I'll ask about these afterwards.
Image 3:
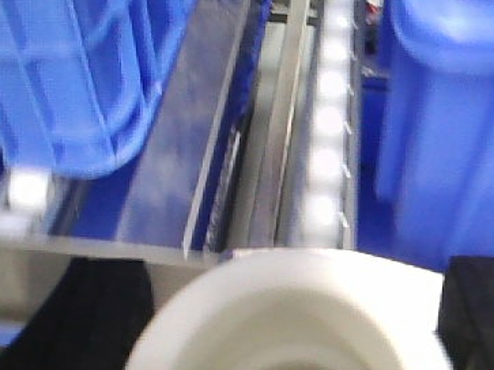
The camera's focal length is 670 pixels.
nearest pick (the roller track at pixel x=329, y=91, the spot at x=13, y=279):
The spot at x=13, y=279.
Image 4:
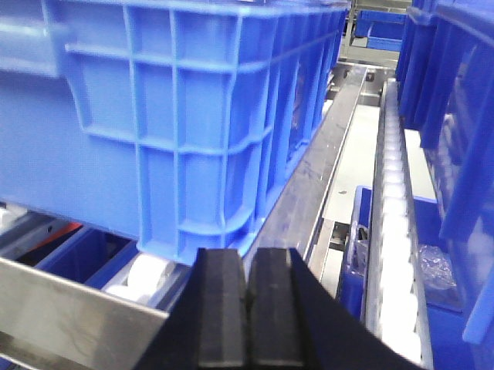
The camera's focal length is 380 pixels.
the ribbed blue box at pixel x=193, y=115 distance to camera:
224 mm.
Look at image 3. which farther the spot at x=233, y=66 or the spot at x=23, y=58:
The spot at x=233, y=66.
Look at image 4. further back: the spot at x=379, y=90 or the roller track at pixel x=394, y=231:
The spot at x=379, y=90.
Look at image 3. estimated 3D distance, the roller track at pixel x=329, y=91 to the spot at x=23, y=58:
192 mm.
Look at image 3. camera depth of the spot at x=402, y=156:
326 mm.
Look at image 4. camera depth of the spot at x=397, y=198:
412 mm.
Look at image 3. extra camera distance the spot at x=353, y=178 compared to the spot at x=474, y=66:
158 mm.
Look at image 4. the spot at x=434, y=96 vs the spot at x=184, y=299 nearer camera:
The spot at x=184, y=299.
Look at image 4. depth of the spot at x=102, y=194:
274 mm.
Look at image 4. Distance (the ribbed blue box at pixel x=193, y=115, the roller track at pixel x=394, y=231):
230 mm.
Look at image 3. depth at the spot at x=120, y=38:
336 mm.
